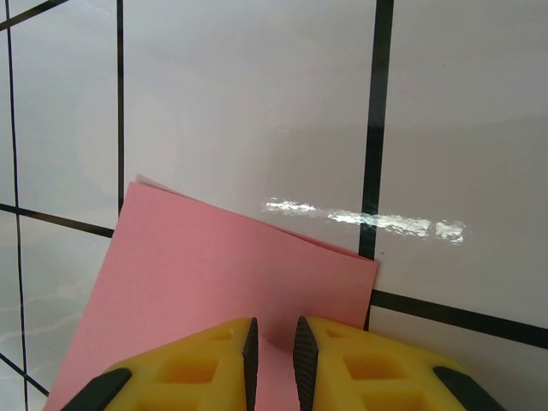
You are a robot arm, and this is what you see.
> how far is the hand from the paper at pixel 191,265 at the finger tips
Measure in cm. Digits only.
3.9
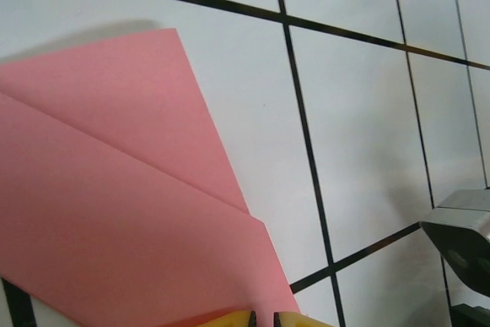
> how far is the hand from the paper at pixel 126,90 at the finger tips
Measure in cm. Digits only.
7.4
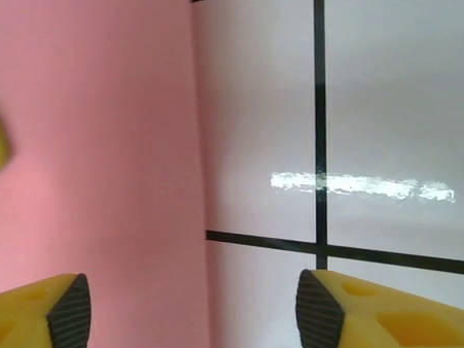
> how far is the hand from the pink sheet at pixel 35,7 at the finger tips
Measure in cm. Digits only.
8.6
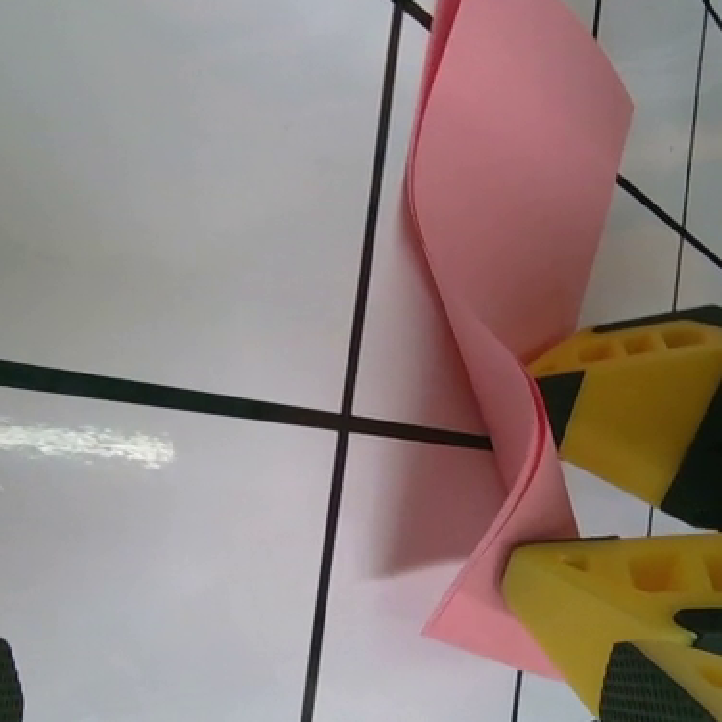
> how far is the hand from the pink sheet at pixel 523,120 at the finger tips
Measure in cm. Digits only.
18.1
